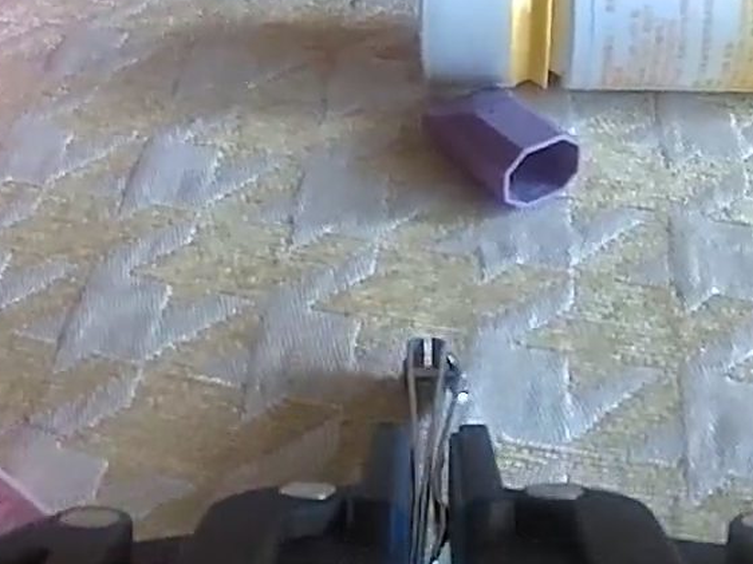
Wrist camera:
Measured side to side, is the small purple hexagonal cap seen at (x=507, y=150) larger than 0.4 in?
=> Yes
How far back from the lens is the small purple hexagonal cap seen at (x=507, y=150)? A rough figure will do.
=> 22 cm
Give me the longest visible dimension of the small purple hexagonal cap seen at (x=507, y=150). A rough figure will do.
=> 3 cm
